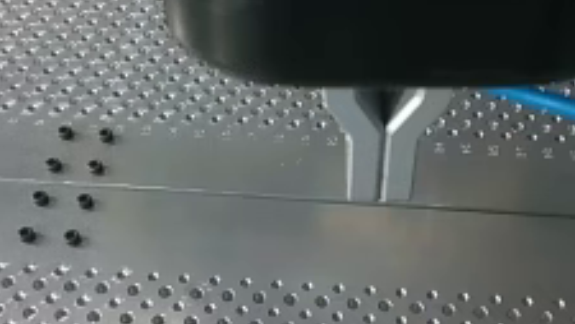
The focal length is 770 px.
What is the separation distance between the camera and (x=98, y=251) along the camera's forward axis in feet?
1.71

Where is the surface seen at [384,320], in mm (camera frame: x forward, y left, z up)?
(483, -61, -99)

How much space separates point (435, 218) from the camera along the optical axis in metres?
0.53

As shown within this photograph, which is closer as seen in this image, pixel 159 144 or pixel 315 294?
pixel 315 294

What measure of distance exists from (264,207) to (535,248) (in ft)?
0.61

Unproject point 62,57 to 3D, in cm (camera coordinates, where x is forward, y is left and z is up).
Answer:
(63.7, 18.2, 8.5)

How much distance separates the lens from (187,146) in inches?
22.64

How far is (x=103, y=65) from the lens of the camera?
0.63 metres

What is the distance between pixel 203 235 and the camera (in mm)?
526

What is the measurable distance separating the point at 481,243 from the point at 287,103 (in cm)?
18.4

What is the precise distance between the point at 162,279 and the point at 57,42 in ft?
0.82

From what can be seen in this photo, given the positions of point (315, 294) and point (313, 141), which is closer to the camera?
point (315, 294)

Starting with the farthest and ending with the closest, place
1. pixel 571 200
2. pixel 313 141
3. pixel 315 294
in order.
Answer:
pixel 313 141, pixel 571 200, pixel 315 294

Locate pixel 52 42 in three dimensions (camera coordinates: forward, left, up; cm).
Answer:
(64.9, 19.3, 9.9)

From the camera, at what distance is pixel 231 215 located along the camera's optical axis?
536mm

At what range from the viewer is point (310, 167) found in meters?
0.56

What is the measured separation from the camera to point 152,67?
0.63m

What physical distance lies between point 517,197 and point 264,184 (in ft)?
0.59

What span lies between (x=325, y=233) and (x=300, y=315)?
0.06 meters

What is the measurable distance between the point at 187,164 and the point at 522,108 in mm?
260

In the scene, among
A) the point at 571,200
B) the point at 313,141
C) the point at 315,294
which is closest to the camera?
the point at 315,294

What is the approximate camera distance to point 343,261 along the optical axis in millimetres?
511
